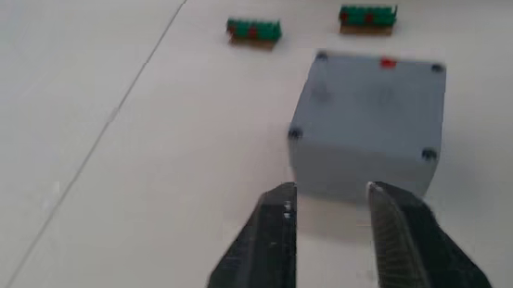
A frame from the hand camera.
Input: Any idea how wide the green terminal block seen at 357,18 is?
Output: Approximately 0.020 metres
